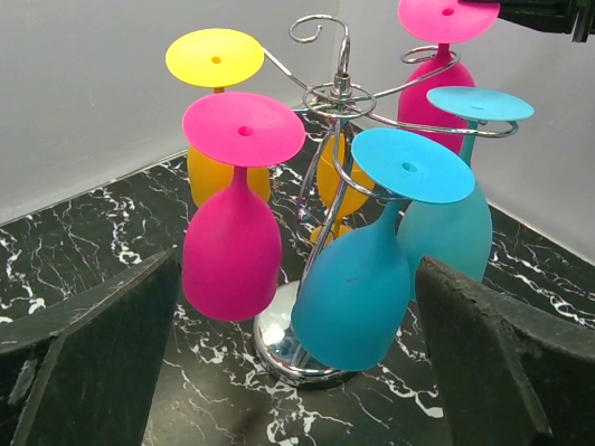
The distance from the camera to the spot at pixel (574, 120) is 64 centimeters.
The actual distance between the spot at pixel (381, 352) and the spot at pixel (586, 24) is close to 29 centimeters.
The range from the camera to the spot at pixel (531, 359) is 8 centimeters.
